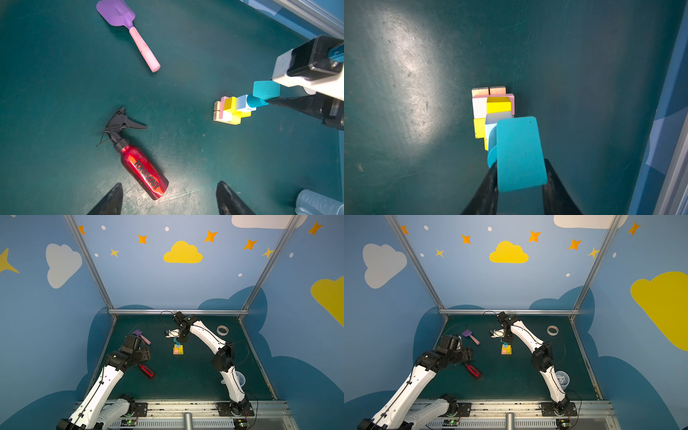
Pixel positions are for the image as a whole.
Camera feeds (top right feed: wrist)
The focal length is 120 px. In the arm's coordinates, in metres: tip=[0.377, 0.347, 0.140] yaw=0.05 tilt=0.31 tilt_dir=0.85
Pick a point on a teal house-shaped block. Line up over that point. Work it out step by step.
Teal house-shaped block: pixel (519, 152)
Going straight down, the gripper lands at: (500, 111)
Gap right in the image ≈ -0.001 m
Gap up in the image ≈ 0.021 m (measured parallel to the ground, though from here the point appears below the landing spot)
Image right, in the arm's axes = (cos(yaw), sin(yaw)) = (cos(0.05), sin(0.05)) = (0.999, 0.050)
Image up, in the arm's axes = (-sin(yaw), cos(yaw)) = (-0.050, 0.999)
Move = gap right × image right + gap up × image up = -0.001 × (0.999, 0.050) + 0.021 × (-0.050, 0.999) = (-0.002, 0.021) m
Goal = tip + move = (0.377, 0.347) + (-0.002, 0.021) = (0.375, 0.368) m
Length of the move = √((-0.002)² + 0.021²) = 0.021 m
Lined up already (within 0.02 m)? 0.021 ≥ 0.02, so no
